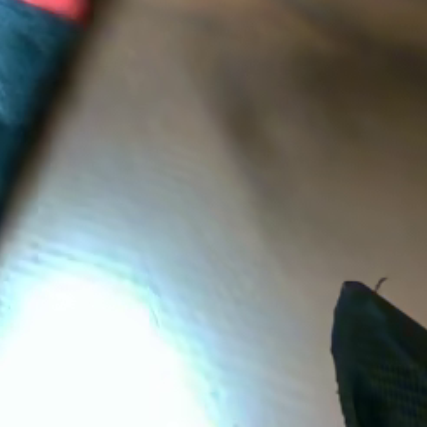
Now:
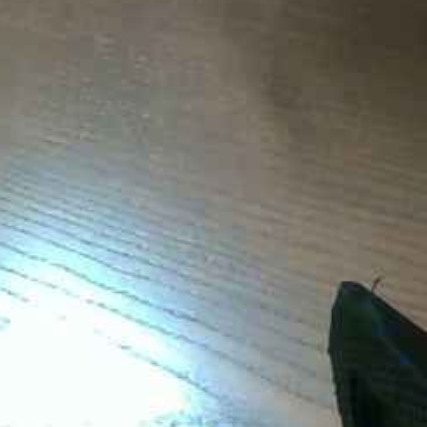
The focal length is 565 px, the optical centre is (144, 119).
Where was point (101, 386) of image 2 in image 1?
out of view
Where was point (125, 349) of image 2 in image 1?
out of view
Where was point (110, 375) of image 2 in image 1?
out of view
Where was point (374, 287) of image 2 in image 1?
on the gripper
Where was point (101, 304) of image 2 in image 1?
out of view
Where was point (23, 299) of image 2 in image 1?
out of view
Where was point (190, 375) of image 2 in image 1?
out of view
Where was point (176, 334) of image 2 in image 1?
out of view
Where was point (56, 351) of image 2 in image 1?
out of view
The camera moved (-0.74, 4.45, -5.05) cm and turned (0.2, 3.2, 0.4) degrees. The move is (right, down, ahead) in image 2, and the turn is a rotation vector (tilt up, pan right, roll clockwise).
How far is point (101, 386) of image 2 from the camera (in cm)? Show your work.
Same point in image 1: out of view, so can't triangulate
Depth ~ 23.2 cm
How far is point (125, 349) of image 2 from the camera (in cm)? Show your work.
Same point in image 1: out of view, so can't triangulate
Depth ~ 23.2 cm
